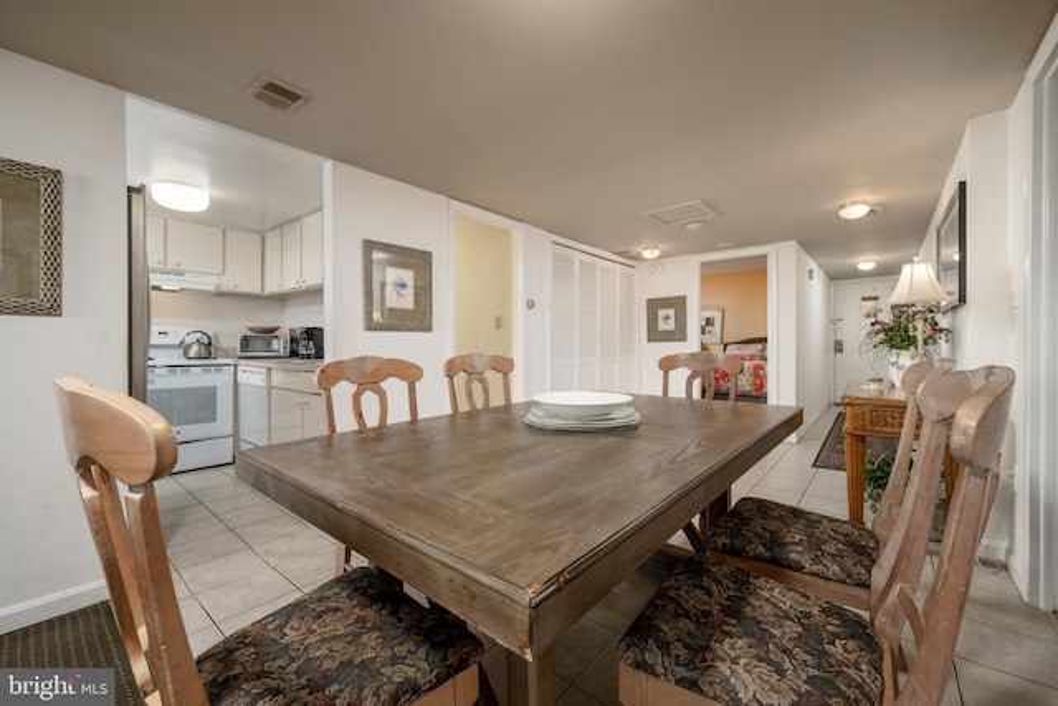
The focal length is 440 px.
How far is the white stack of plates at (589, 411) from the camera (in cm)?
146.4
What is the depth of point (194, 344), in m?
4.156
